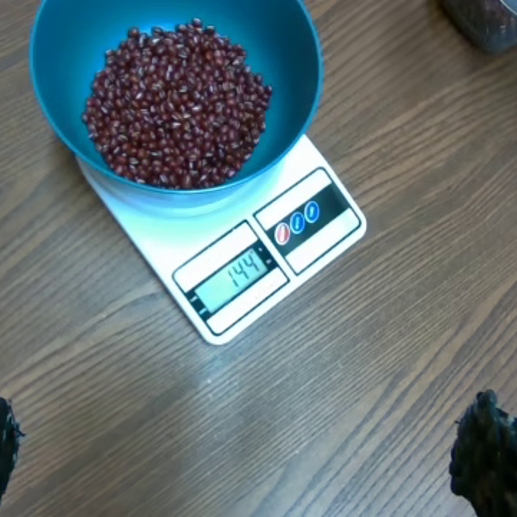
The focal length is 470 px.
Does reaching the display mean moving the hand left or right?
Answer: left
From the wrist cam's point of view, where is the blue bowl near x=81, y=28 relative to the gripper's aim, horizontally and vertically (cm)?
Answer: 10.3 cm left; 7.5 cm up
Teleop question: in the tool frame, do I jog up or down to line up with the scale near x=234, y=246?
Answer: down
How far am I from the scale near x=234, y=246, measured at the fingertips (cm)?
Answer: 24.2 cm
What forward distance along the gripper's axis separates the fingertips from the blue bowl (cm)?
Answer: 25.6 cm
